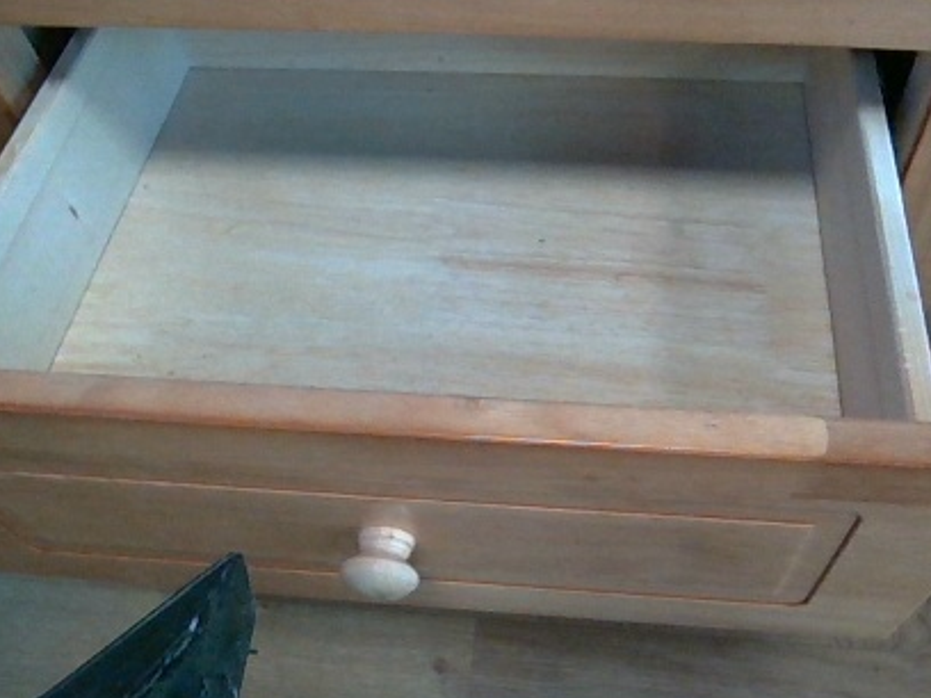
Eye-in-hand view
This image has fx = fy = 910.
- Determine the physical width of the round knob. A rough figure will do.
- 2cm
